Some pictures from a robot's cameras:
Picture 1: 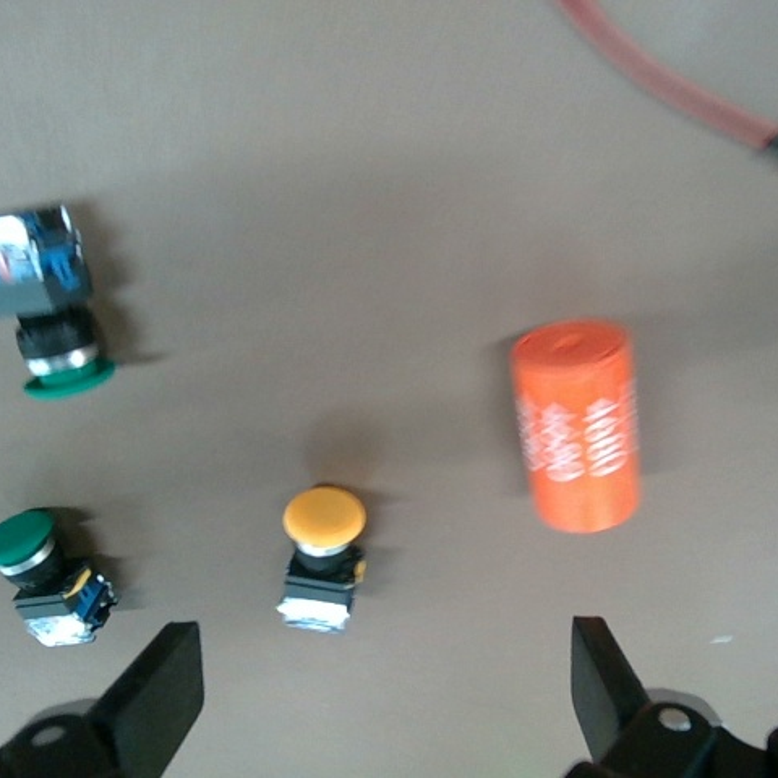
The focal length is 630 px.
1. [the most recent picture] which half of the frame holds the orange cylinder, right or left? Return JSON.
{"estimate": "right"}
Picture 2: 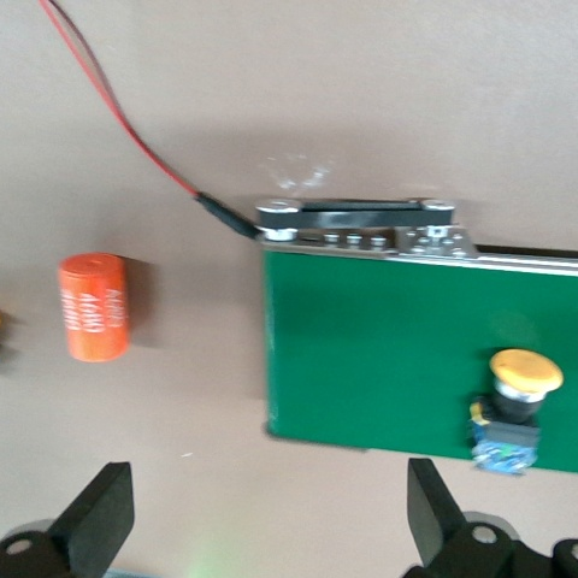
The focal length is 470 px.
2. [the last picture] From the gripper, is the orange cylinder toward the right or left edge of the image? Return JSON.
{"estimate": "left"}
